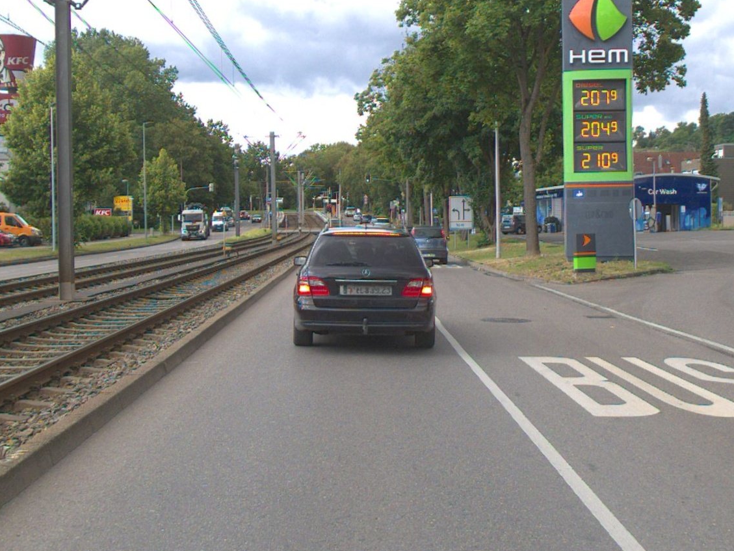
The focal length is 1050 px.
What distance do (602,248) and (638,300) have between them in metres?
10.1

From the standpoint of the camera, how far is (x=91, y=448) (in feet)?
23.3

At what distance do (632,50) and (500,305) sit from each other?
19.4 metres

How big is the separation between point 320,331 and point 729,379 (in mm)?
4658

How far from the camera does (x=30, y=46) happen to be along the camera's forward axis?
7570cm

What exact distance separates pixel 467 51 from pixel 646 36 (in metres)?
7.61

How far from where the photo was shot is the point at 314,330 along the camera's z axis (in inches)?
488

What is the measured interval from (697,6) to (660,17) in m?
1.28

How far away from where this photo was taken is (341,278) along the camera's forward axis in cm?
1212

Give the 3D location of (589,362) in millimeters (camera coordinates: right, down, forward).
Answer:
(2497, 931, 11807)

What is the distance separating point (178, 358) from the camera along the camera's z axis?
11202 mm

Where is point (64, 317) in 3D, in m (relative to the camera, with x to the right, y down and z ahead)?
(-4.50, 0.59, 15.65)

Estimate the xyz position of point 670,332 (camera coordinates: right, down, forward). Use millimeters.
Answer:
(4442, 787, 15392)

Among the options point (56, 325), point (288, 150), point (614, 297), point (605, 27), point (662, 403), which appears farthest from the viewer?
point (288, 150)

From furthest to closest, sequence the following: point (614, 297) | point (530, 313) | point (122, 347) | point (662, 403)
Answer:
point (614, 297) → point (530, 313) → point (122, 347) → point (662, 403)

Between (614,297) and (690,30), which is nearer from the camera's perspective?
(614,297)

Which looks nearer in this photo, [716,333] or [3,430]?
[3,430]

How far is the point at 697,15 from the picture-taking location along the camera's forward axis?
34.9m

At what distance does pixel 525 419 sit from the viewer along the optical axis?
8.30 metres

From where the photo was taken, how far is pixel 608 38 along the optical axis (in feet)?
101

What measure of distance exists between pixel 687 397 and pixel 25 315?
35.3 feet

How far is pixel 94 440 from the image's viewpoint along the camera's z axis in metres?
7.32

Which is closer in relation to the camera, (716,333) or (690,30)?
(716,333)
